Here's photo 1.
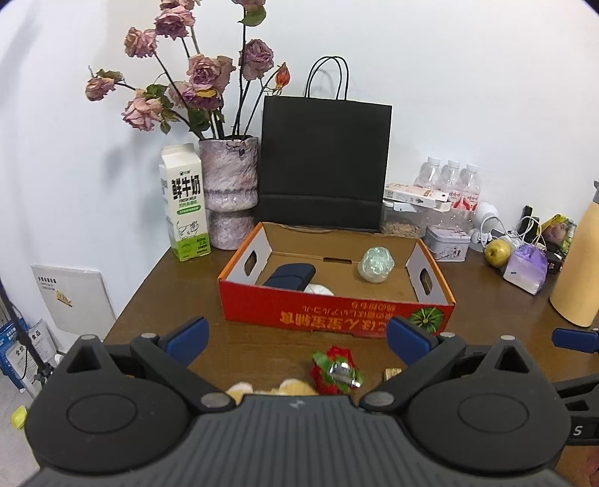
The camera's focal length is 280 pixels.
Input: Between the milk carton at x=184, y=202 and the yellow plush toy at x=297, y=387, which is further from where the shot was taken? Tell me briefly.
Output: The milk carton lies farther out.
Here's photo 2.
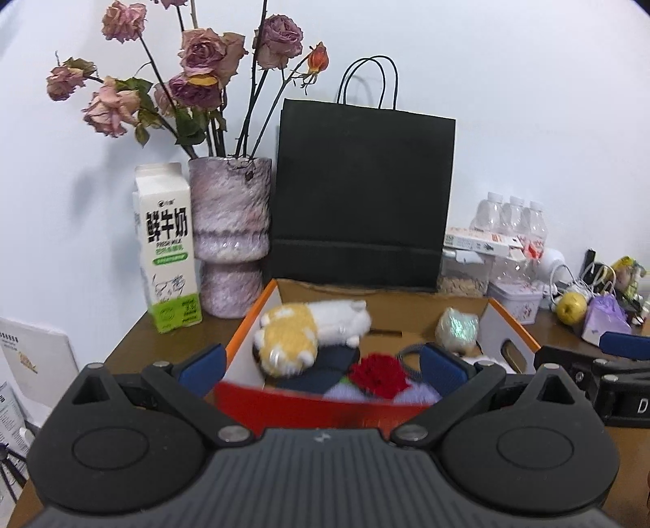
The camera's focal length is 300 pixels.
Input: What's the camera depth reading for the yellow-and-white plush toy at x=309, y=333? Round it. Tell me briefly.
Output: Roughly 29 centimeters.
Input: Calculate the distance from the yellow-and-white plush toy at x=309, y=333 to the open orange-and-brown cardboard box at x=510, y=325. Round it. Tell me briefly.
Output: ~27 centimeters
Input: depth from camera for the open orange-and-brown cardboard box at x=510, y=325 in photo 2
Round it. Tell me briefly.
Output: 34 centimeters, roughly.
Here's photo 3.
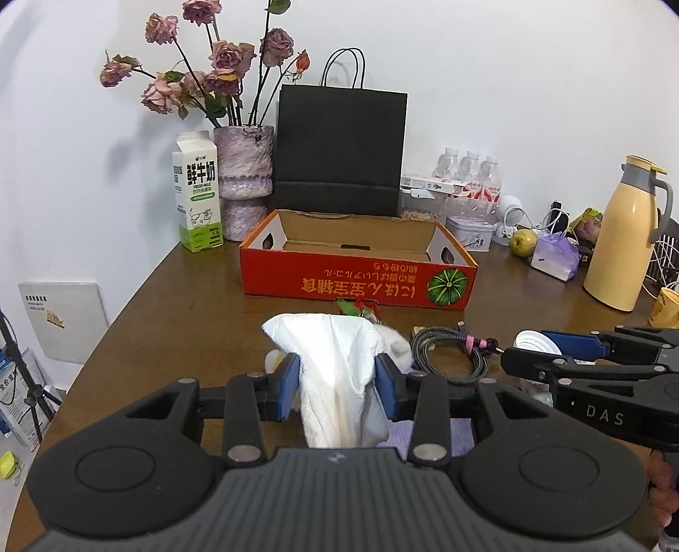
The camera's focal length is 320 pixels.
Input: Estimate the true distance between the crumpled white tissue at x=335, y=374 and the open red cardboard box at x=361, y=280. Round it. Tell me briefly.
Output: 29 centimeters
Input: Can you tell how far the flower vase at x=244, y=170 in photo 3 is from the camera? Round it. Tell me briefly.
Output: Around 57 centimeters.
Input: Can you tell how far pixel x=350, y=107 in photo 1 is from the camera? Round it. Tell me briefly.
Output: Somewhere near 48 centimeters.
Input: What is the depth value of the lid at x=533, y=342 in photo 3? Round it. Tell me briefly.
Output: 19 centimeters from the camera.
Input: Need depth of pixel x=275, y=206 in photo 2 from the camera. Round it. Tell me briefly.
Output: It's 41 centimeters away.
